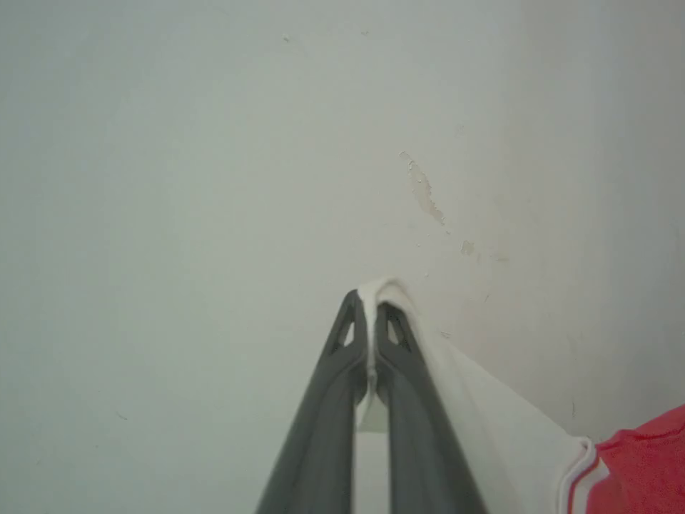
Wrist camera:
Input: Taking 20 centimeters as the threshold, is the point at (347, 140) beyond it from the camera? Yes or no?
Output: yes
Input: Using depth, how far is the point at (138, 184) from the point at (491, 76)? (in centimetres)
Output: 39.0
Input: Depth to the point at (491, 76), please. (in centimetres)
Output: 39.1
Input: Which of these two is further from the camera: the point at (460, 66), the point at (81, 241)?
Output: point at (460, 66)
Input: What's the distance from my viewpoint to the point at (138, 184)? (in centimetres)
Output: 33.1
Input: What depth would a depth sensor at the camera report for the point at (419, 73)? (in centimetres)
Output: 38.0
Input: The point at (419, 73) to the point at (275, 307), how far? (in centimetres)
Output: 29.6
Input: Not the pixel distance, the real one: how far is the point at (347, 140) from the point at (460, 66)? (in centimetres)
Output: 16.4
